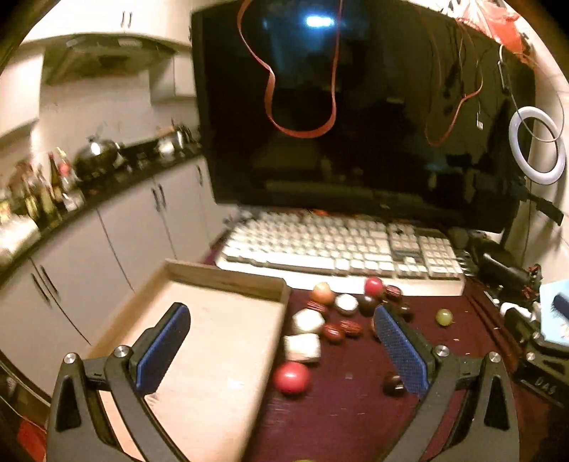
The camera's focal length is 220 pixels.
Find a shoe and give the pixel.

Not found

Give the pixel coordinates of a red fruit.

292,377

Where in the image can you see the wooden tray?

227,284

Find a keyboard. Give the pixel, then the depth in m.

341,248, 0.36 m

